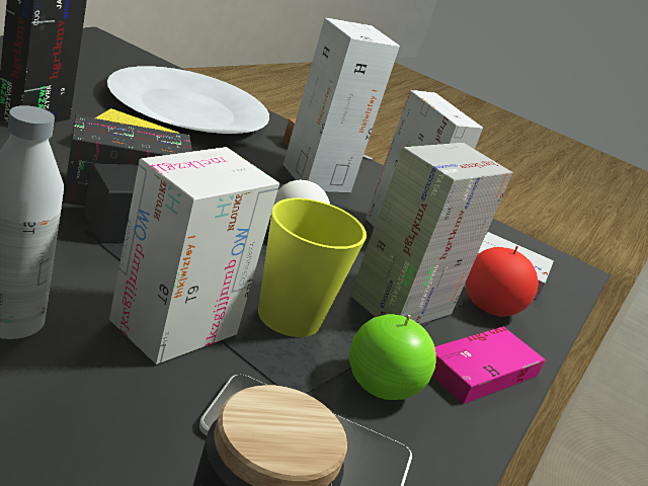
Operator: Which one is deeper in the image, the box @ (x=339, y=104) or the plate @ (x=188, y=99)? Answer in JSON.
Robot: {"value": "plate"}
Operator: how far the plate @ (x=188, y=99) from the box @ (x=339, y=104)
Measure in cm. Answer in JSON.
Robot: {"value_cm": 30.2}
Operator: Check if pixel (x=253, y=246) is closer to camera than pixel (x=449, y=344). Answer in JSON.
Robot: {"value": true}
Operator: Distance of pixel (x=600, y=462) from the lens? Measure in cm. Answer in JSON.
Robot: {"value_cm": 176.3}
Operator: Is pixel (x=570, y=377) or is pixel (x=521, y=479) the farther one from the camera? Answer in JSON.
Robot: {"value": "pixel (x=570, y=377)"}
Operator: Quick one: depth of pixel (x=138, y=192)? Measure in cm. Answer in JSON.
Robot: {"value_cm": 61.4}
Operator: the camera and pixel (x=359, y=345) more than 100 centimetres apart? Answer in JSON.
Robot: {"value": false}
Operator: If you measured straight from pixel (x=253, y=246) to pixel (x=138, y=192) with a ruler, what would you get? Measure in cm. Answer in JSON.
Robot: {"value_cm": 10.4}
